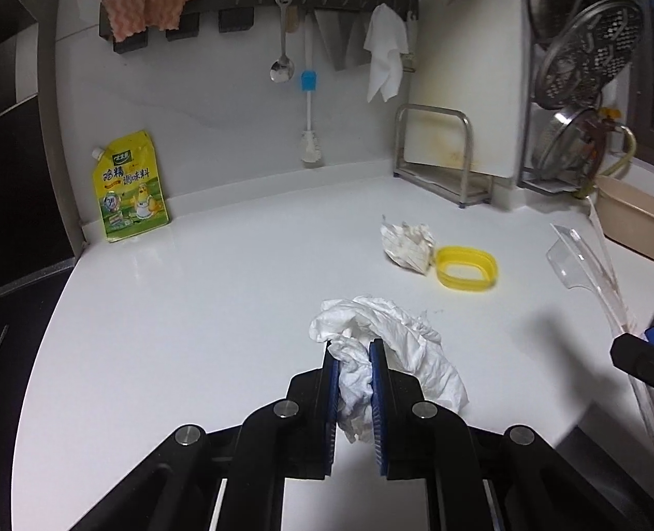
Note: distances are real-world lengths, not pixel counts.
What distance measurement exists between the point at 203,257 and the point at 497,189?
0.512 meters

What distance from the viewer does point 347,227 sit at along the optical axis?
0.460 m

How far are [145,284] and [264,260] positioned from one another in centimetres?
16.1

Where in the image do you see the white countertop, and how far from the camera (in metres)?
(198,315), 0.305 metres

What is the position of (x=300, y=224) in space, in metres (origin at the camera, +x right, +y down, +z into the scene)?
(-0.041, -0.061, 0.479)

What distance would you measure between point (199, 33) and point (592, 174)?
746 mm

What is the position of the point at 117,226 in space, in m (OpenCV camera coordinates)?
(-0.375, -0.068, 0.475)

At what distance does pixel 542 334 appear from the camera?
24.8cm

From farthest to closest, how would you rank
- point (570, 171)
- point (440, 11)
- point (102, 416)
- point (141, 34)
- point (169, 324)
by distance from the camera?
point (570, 171), point (440, 11), point (141, 34), point (169, 324), point (102, 416)

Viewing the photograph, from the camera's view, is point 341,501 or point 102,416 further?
point 102,416

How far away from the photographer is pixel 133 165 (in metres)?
0.467

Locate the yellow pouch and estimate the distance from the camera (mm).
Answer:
(131, 185), 472 mm

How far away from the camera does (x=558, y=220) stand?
47.2 centimetres

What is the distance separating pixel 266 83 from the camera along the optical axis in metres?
0.501

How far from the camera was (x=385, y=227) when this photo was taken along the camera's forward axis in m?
0.366

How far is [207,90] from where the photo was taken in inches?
18.44

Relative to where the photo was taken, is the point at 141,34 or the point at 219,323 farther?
the point at 141,34

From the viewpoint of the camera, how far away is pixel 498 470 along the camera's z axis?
5.8 cm

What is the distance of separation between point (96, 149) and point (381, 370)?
58.9cm

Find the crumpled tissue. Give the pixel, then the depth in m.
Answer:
(395,336), 0.127 m
